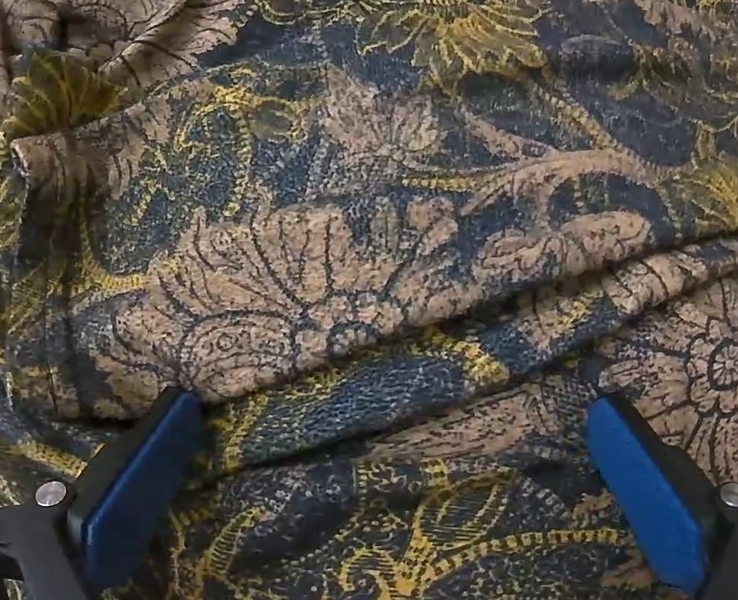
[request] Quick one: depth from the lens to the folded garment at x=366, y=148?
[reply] It's 13.2 cm away.
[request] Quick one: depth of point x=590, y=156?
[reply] It's 13.3 cm away.
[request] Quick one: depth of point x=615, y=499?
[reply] It's 8.8 cm away.
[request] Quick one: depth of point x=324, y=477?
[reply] It's 9.4 cm away.
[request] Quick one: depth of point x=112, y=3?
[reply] It's 15.3 cm away.
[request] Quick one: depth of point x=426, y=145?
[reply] It's 13.2 cm away.
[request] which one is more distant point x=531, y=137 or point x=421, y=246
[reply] Point x=531, y=137 is farther.
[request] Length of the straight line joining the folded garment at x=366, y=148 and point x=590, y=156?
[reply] Around 7.2 cm.
